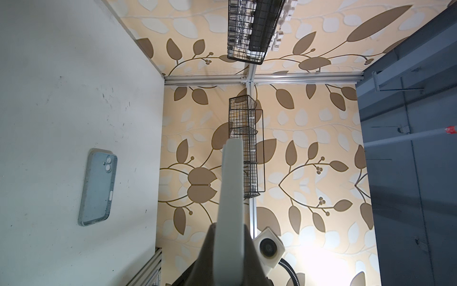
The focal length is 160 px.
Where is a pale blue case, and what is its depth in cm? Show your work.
Position in the image: (97, 187)
Endpoints: (83, 186), (113, 191)
Apparent size = √((113 - 83)² + (191 - 186)²) = 30 px
True size ≈ 7.5 cm
Depth = focal length · true size / apparent size = 160 · 7.5 / 30 = 40.0 cm
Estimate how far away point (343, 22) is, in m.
0.50
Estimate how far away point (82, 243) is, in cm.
33.6
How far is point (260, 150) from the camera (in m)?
0.74
